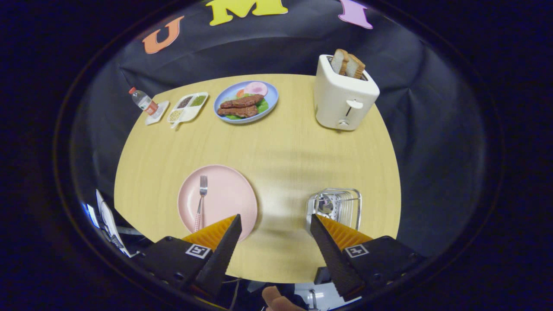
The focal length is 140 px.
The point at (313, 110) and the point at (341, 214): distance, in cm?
Approx. 33.9 centimeters
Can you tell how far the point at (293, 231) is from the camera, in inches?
Approx. 10.2 inches
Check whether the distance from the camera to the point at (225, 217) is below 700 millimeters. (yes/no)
Yes
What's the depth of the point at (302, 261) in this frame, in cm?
Approx. 22.4 centimeters
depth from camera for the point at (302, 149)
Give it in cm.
Approx. 34.3 centimeters
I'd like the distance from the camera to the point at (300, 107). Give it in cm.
Approx. 40.1 centimeters
